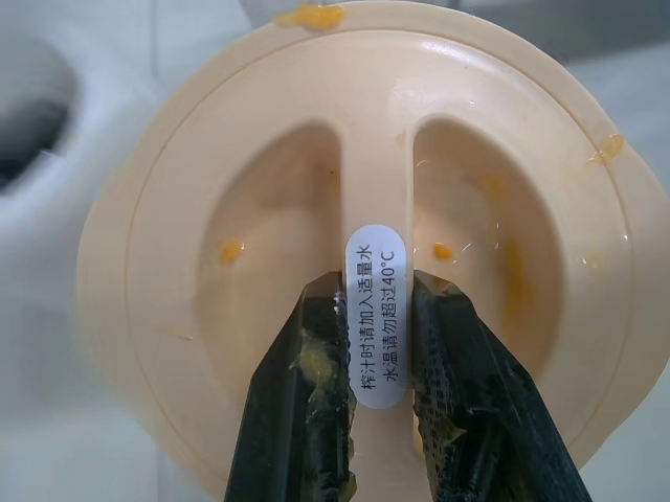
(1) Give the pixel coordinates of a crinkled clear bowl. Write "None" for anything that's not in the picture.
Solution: None
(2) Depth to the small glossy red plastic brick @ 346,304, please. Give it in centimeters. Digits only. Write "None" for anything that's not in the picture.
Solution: None
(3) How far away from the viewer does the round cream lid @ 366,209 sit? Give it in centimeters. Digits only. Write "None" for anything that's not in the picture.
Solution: 9.1
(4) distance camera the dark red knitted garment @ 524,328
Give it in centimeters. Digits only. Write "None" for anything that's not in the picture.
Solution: None
